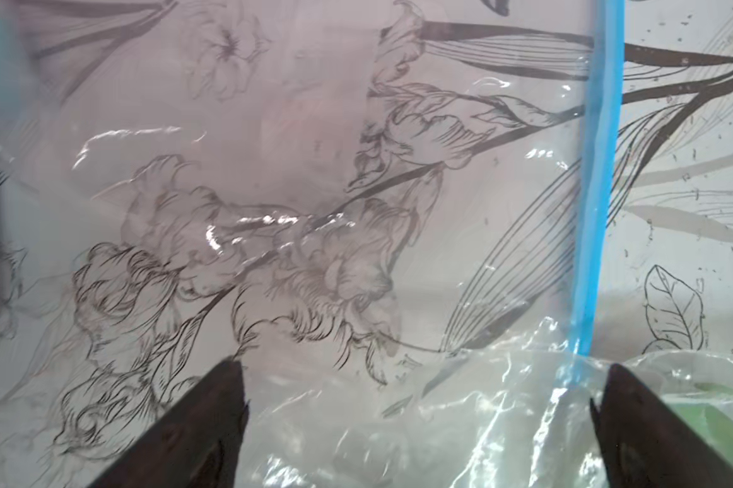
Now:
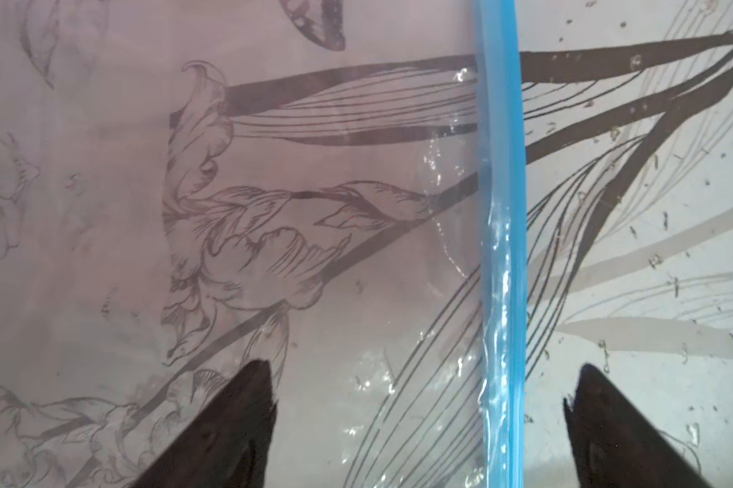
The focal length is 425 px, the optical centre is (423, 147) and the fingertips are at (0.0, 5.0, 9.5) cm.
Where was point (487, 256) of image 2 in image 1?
[588, 153]
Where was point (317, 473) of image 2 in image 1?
[447, 281]
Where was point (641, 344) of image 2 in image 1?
[673, 225]
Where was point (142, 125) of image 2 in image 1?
[359, 31]
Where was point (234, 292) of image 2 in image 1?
[407, 150]
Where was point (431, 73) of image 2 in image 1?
[562, 41]
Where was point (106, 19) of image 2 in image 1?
out of view
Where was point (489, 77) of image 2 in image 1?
[605, 48]
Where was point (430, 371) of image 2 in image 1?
[537, 222]
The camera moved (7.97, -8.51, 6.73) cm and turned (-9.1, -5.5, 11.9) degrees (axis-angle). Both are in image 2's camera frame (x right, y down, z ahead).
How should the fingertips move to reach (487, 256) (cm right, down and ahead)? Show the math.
In image 1: (588, 153)
Lens distortion: small
With the camera's turn undone = (588, 153) rotated by (9.1, 5.5, -11.9) degrees = (630, 43)
Parallax in y = 43 - 256 = -213 px
Pixels from centre = 43 - 147 = -104 px
Depth = (focal length * move down - pixels from centre * move ahead) / parallax = (425 * (-8.51) - (-104) * 6.73) / (-213) = (-3616.75 - (-699.92)) / (-213) = -2916.83 / (-213) = 13.7 cm
Right of the camera ≈ 2.1 cm
Down from the camera ≈ 3.3 cm
Offset = (right, down, depth) - fingertips = (2.1, 3.3, 13.7) - (0.0, 5.0, 9.5) = (2.1, -1.7, 4.2) cm
Is that point where the fingertips would close? no
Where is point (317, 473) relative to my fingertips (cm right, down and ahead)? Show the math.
In image 1: (447, 281)
Lens distortion: small
With the camera's turn undone = (447, 281) rotated by (9.1, 5.5, -11.9) degrees = (506, 200)
Parallax in y = 200 - 473 = -273 px
Pixels from centre = 200 - 147 = 53 px
Depth = (focal length * move down - pixels from centre * move ahead) / parallax = (425 * (-8.51) - 53 * 6.73) / (-273) = (-3616.75 - 356.69) / (-273) = -3973.44 / (-273) = 14.6 cm
Right of the camera ≈ -3.6 cm
Down from the camera ≈ 10.5 cm
Offset = (right, down, depth) - fingertips = (-3.6, 10.5, 14.6) - (0.0, 5.0, 9.5) = (-3.6, 5.5, 5.1) cm
Is that point where the fingertips would close? no
